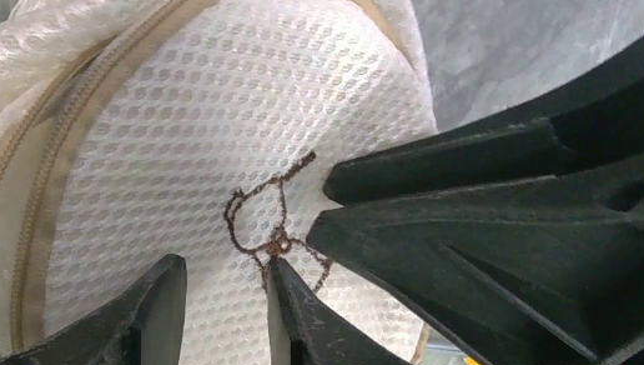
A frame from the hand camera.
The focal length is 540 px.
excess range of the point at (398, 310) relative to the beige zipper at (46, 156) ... 4 in
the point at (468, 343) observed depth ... 6 in
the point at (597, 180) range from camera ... 5 in
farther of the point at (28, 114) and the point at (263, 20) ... The point at (263, 20)
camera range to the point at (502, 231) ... 5 in
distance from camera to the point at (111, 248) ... 5 in
